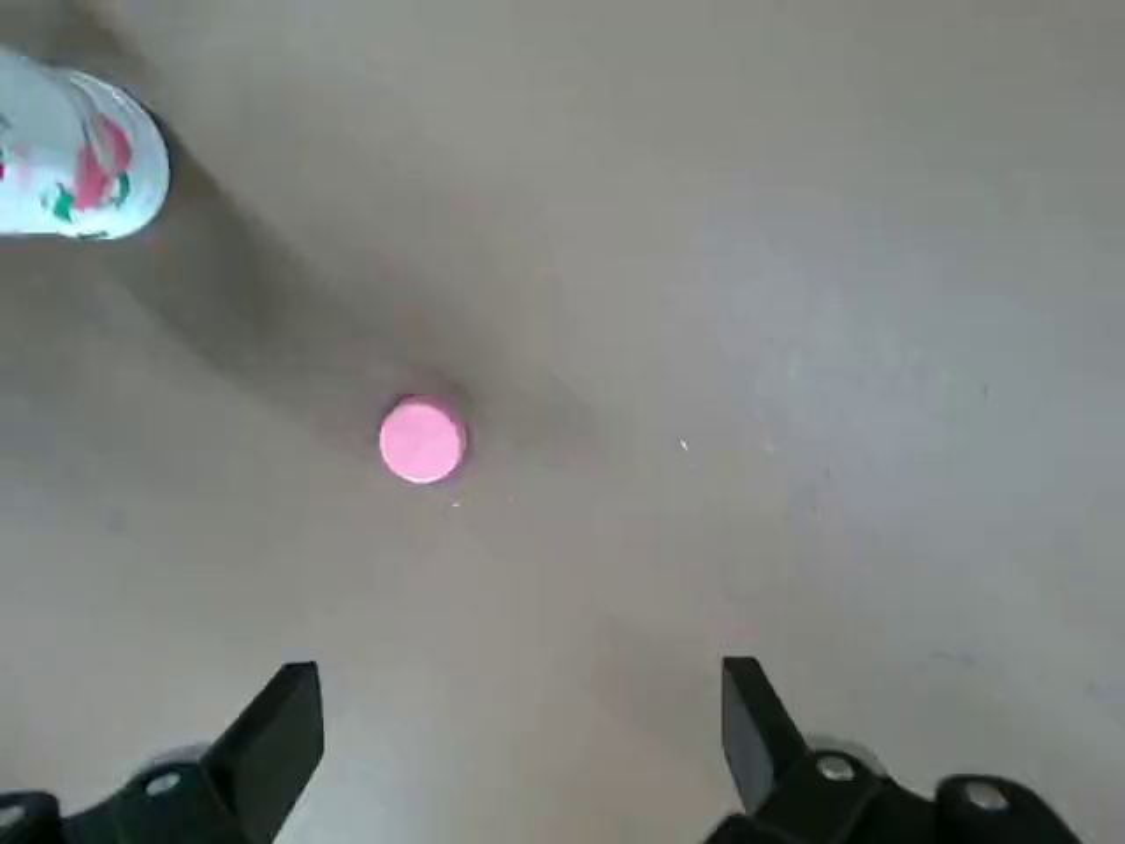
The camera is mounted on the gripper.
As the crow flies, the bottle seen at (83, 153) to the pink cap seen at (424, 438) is 0.17 metres.
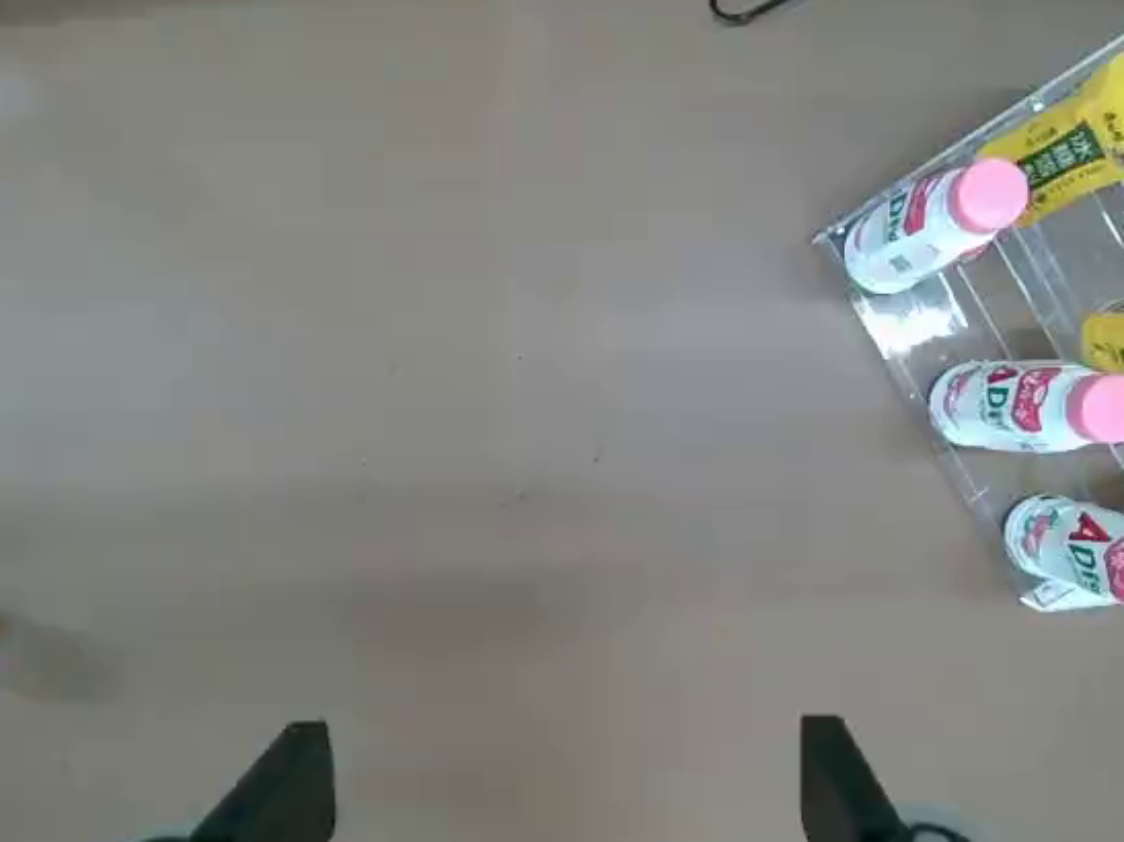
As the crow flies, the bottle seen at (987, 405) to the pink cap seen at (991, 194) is 0.16 metres.
